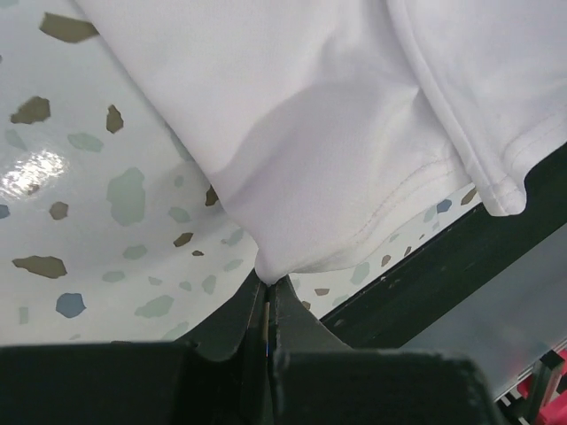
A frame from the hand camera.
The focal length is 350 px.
the depth at pixel <240, 304>? A rough figure will do. Answer: 98 mm
Say whether pixel <145, 158> is located less than 100 mm from the camera that shot this. Answer: No
Where along the depth axis is pixel <91, 374>, counting from the camera? A rough figure will do. Answer: 31 mm
How far does the camera sit from pixel <236, 195>? A rough figure will do. Answer: 146 mm
Pixel <344, 66> closer than pixel <412, 318>? Answer: Yes
Estimate depth: pixel <326, 165>. A rough figure will do. Answer: 139 mm
Please estimate how far pixel <344, 66> lies from pixel <240, 304>. A rough figure will do. Answer: 106 mm
